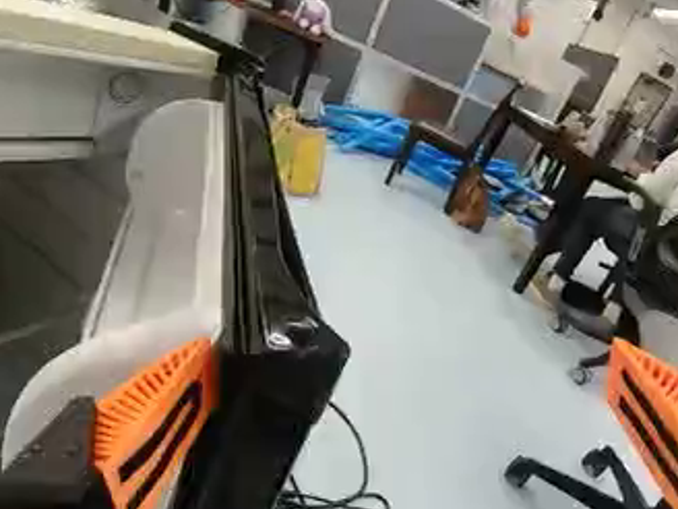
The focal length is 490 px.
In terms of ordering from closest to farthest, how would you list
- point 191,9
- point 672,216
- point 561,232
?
1. point 672,216
2. point 561,232
3. point 191,9

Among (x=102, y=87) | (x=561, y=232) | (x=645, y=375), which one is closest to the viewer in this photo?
(x=645, y=375)

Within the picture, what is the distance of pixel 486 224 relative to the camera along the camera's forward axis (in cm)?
334.8

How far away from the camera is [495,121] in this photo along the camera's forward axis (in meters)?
3.051

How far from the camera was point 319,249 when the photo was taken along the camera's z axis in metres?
2.148

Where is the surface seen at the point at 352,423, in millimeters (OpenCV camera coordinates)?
(40, 445, 1314)

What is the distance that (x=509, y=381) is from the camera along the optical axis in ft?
5.695

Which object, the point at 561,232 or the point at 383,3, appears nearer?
the point at 561,232

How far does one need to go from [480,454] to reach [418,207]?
77.02 inches

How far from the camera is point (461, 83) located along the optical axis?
12.804 feet

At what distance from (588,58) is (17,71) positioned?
8233 millimetres

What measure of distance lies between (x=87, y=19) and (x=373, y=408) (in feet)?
3.857

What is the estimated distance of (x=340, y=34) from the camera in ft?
11.629

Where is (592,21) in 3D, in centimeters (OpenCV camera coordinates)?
(391.2, -361.0, 709.8)

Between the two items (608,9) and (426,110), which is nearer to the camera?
(426,110)

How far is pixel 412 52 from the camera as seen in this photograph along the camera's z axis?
3.708 m

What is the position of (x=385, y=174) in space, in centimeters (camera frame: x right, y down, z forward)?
(33.7, -55.8, 347.6)

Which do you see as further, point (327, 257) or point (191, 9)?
point (191, 9)

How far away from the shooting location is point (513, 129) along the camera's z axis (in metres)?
4.048

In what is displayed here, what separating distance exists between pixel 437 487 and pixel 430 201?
2.348 metres

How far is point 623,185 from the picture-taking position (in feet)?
6.561

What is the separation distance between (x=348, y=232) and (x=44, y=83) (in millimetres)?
1921

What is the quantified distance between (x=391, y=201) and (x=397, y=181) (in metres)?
0.430
